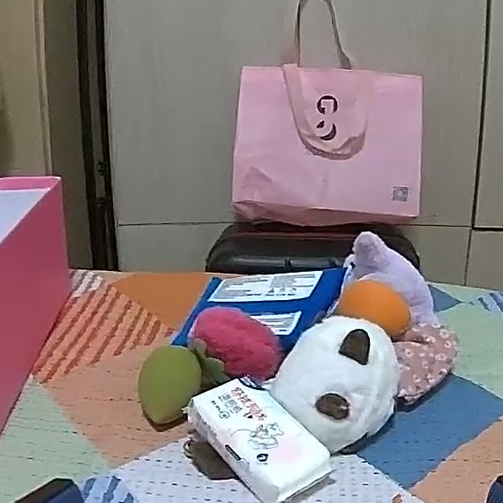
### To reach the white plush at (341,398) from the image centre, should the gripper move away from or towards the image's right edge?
towards

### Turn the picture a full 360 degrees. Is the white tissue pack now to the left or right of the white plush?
left

